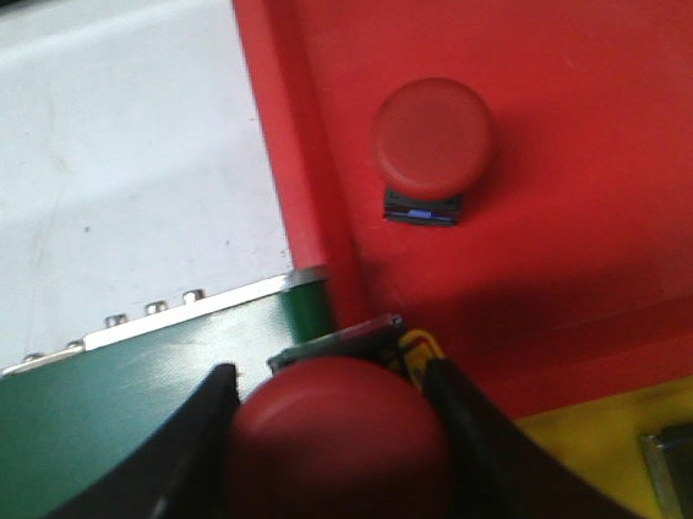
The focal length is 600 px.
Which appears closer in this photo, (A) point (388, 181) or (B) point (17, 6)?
(A) point (388, 181)

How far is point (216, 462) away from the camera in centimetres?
9.2

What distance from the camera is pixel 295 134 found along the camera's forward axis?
239mm

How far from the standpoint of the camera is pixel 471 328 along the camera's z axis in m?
0.247

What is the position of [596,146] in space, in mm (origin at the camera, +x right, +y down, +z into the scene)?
(104, -47, 254)

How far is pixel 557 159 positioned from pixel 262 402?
20.2 cm

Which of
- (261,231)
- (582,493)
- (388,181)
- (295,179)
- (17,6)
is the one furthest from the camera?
(17,6)

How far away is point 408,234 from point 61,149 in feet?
0.550

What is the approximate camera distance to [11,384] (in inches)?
7.91

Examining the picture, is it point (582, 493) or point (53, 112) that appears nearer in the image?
point (582, 493)

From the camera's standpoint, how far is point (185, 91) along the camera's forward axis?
278 millimetres

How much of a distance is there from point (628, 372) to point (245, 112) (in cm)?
18.9

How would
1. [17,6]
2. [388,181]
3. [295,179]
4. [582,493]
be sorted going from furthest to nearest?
1. [17,6]
2. [295,179]
3. [388,181]
4. [582,493]

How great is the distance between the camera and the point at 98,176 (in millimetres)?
279

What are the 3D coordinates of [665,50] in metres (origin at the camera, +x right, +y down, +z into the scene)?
(0.134, -0.088, 0.256)

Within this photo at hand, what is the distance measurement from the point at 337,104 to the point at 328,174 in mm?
36

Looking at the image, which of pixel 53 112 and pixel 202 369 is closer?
pixel 202 369

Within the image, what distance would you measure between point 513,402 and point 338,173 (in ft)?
0.384

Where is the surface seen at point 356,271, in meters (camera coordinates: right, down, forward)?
(0.004, 0.005, 0.251)

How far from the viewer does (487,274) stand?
0.250 meters

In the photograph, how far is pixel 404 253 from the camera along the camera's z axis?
25.4 centimetres

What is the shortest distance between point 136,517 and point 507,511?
0.139 ft

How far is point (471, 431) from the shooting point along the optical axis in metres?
0.089
